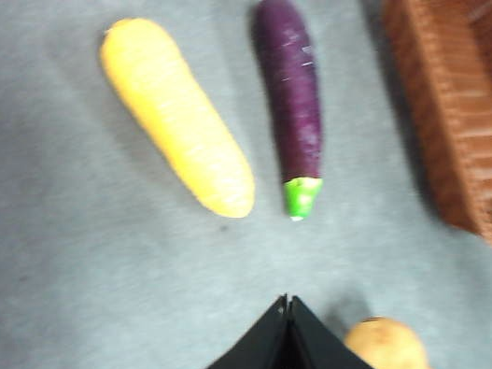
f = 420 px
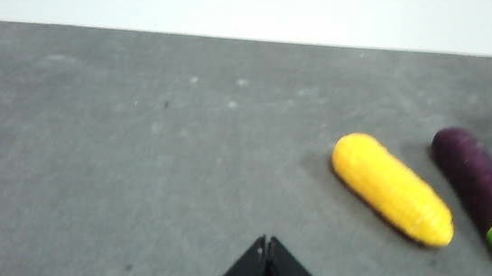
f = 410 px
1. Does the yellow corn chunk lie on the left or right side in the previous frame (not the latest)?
left
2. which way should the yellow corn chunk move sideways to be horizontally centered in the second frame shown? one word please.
left
